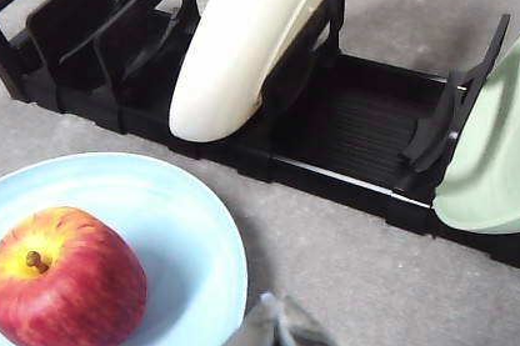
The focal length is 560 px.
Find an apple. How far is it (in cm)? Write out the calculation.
Position in the image: (63, 282)
Edges: (8, 232), (119, 343)
Size in the image = √((119 - 8)² + (343 - 232)²) = 157 px
Actual size ≈ 7.4 cm
Depth = focal length × actual size / size in the image = 560 × 7.4 / 157 = 26.4 cm
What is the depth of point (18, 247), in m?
0.259
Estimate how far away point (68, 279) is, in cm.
24.3
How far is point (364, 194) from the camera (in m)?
0.322
